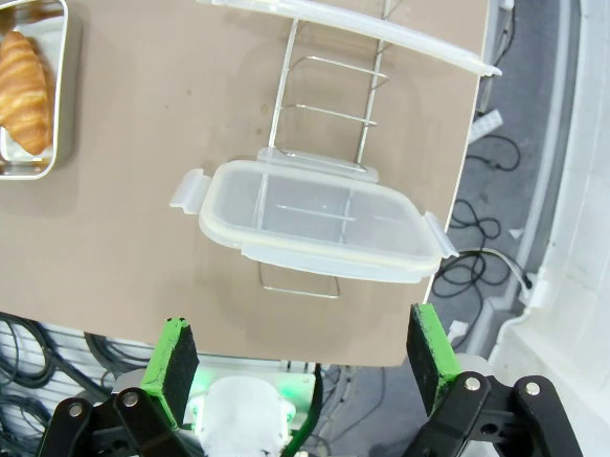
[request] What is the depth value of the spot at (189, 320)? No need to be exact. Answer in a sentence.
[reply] It's 41 cm away.
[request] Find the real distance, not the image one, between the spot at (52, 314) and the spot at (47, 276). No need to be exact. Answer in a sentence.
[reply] It comes to 5 cm.
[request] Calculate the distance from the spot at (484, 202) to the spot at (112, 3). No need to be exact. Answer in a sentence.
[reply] My estimate is 148 cm.
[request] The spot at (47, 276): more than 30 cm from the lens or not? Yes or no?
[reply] yes
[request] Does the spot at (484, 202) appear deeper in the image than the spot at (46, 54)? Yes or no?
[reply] yes
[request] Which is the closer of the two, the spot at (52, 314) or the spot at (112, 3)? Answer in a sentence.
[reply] It looks like the spot at (112, 3) is nearer.
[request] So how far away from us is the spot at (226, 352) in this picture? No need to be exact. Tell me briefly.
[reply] 42 cm.
